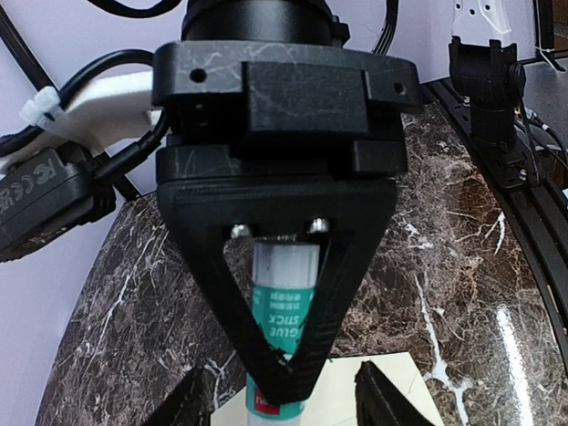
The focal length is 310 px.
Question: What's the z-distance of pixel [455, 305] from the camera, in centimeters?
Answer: approx. 25.2 cm

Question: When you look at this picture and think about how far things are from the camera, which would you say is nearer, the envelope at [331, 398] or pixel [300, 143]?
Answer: pixel [300, 143]

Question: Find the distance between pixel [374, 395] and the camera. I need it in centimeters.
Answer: approx. 7.4 cm

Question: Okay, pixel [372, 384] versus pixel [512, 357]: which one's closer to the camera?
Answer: pixel [372, 384]

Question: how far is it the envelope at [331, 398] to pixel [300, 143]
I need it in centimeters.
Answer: approx. 24.9 cm

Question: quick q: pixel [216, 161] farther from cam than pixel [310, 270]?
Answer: no

